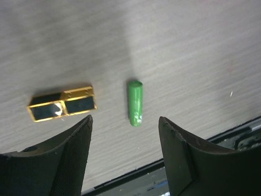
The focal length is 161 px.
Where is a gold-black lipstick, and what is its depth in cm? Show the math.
Location: (62, 103)
Opposite edges: (28, 110), (94, 98)
Size in the image = √((94 − 28)² + (110 − 98)²) = 67 px
True size ≈ 7.4 cm
Depth = focal length × true size ÷ size in the image = 161 × 7.4 ÷ 67 = 17.8 cm
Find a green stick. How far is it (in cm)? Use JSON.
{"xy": [135, 102], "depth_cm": 21.6}
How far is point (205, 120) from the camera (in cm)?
30.5
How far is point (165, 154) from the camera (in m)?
0.12
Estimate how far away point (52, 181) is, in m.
0.07
